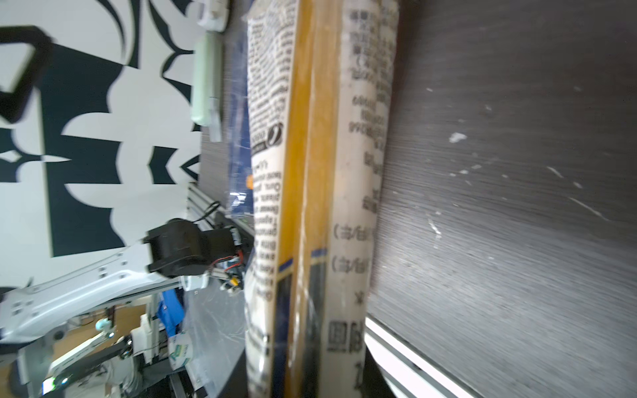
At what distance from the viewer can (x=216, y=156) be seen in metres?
0.538

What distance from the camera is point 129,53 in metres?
0.516

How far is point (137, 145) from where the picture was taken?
57.1 centimetres

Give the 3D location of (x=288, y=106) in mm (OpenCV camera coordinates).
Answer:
(-5, -26, 65)

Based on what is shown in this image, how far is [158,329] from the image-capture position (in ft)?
3.516

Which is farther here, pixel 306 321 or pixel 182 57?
pixel 182 57

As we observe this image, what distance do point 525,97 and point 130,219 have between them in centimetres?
78.1

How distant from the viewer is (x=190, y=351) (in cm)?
69.5

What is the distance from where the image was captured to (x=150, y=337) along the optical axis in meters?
1.055

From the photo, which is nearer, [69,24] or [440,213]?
[440,213]

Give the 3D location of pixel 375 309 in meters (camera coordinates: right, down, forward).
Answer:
(0.081, 0.117, 0.253)

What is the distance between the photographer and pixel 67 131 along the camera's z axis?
0.481m

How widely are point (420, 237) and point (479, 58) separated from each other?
0.148m

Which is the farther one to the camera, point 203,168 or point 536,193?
point 203,168

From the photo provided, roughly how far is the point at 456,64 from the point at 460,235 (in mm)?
138

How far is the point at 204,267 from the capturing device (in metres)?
0.392

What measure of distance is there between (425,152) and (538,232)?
9.7cm
